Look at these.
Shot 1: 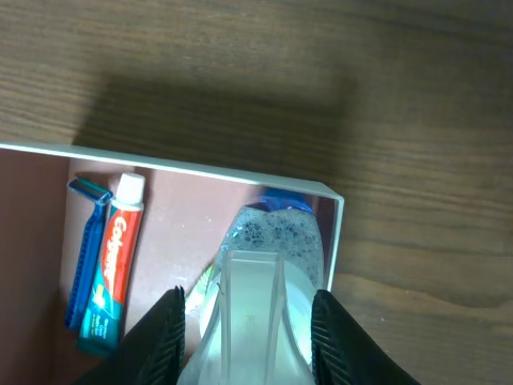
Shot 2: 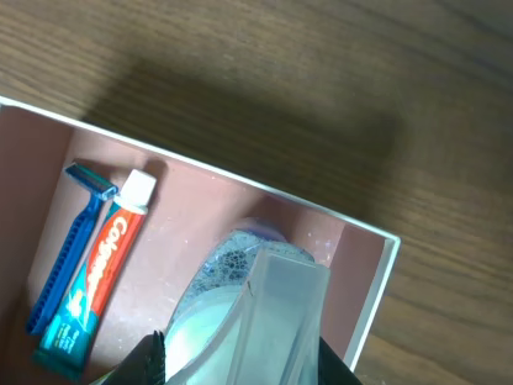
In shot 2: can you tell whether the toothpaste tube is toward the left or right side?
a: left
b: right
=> a
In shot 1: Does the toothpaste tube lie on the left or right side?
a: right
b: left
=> b
